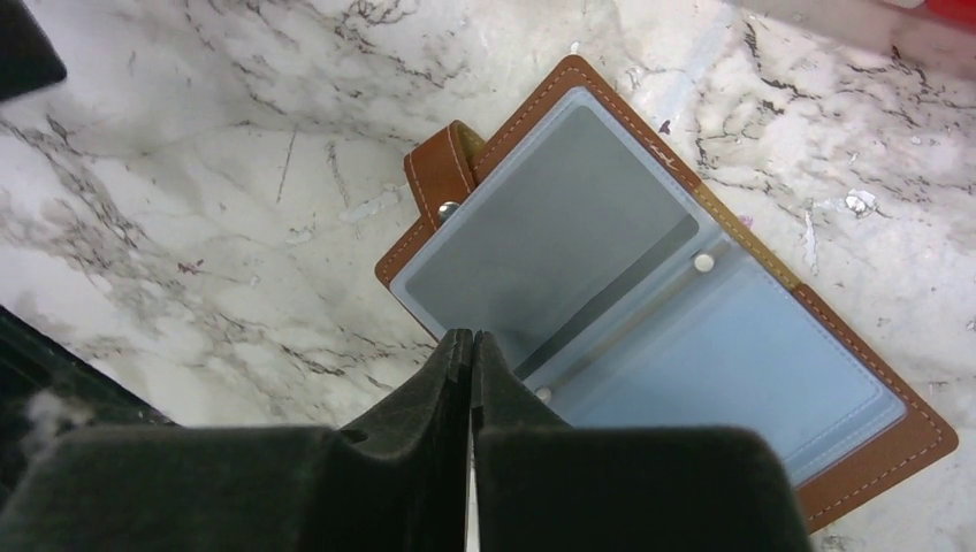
<question>Is the brown card holder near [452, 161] less than 0.04 meters away from the gripper tips or not?</question>
<answer>No.</answer>
